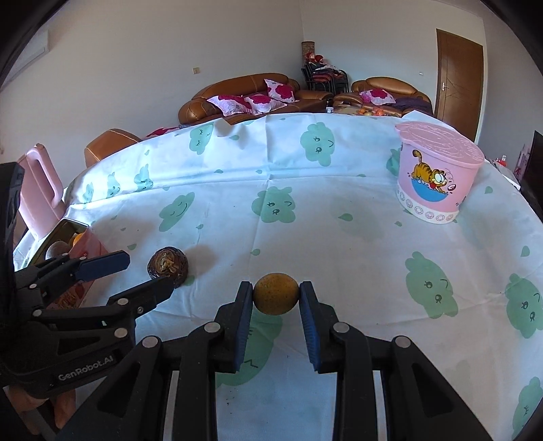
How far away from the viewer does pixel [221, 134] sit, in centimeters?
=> Approximately 27.3 centimeters.
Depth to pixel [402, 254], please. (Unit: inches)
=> It's 6.1 inches away.
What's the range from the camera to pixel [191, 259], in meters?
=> It's roughly 0.178 meters from the lens.
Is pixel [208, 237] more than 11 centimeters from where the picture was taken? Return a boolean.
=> True
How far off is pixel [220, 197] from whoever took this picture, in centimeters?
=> Close to 24.2 centimeters.
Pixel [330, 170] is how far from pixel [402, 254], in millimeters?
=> Looks like 141 millimeters.
